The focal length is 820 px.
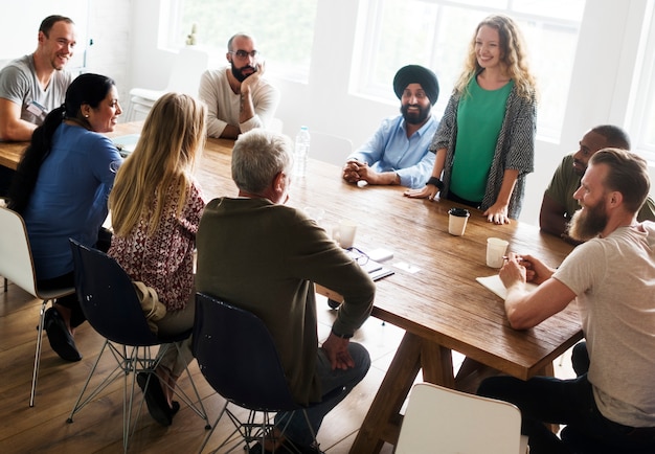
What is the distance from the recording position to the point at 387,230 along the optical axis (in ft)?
10.7

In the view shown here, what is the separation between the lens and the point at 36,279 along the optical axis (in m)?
3.04

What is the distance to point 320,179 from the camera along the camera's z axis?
3955 mm

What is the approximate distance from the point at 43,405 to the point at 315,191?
1.45m

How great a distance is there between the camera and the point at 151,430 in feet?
10.1

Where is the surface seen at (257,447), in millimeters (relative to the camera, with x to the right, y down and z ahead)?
(-245, 776, 2889)

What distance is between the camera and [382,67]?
20.4 ft

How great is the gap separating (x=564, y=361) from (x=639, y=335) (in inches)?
70.1

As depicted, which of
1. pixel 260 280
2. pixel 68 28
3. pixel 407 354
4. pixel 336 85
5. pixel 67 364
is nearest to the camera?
pixel 260 280

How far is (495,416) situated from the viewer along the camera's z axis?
6.59 ft

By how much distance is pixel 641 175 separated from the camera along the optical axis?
2.47 meters

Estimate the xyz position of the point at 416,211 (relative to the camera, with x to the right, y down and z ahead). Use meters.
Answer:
(0.39, -0.07, 3.57)

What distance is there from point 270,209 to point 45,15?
4735 millimetres

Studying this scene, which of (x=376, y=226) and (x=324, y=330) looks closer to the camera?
(x=376, y=226)

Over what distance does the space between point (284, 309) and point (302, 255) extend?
0.58ft

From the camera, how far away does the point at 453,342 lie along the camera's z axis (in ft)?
7.84

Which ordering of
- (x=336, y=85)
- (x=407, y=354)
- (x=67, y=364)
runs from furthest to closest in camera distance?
(x=336, y=85) → (x=67, y=364) → (x=407, y=354)

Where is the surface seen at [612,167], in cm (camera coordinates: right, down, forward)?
(86, -18, 249)

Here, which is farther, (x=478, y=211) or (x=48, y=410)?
(x=478, y=211)

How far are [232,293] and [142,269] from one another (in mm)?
593

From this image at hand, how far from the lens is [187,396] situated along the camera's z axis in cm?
333

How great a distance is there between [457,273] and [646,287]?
70 cm

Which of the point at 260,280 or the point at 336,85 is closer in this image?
the point at 260,280
